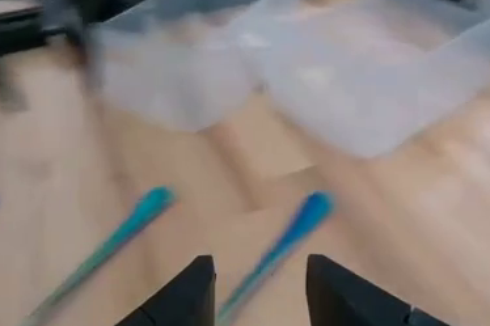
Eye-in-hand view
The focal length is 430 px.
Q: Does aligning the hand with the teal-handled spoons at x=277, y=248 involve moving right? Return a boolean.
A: true
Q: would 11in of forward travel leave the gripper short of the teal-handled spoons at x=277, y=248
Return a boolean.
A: false
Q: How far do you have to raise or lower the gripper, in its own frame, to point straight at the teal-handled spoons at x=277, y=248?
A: down by 2.8in
